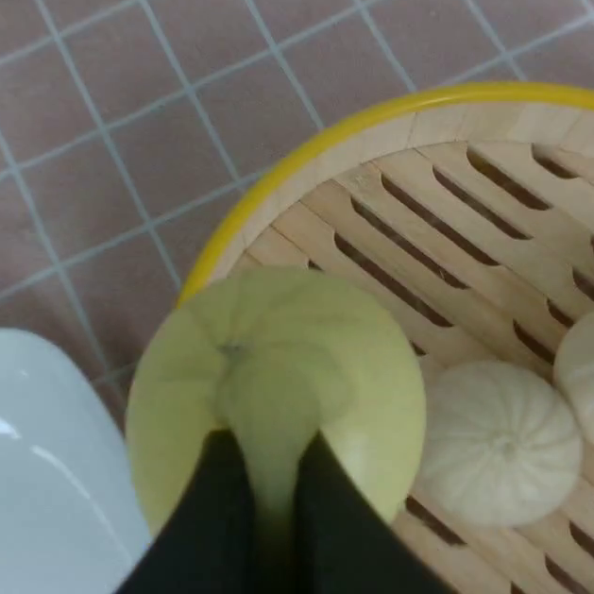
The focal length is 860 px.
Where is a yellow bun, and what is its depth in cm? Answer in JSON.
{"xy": [280, 361], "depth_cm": 11.1}
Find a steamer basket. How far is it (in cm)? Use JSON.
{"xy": [510, 202], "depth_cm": 30.7}
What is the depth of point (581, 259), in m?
0.301
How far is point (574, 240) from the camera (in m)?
0.303
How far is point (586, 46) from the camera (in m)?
0.350
